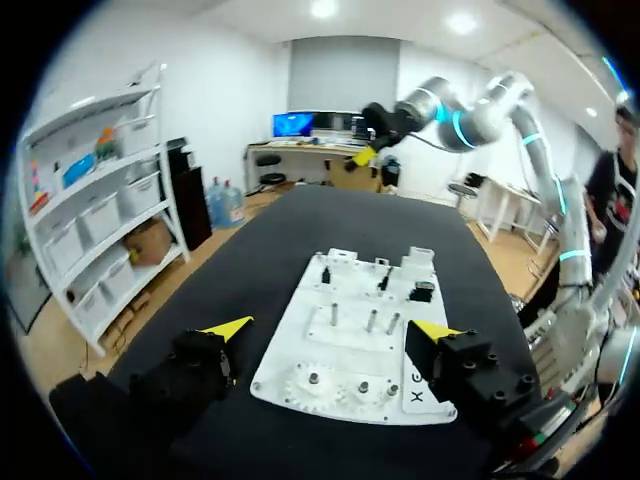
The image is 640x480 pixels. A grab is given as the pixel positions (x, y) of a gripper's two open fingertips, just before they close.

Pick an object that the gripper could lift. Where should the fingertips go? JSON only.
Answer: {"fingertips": [[322, 259], [360, 263]]}

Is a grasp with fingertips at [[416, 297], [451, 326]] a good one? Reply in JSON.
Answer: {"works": false, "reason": "finger_hits_object"}

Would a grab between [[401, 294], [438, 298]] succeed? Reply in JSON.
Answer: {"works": true}

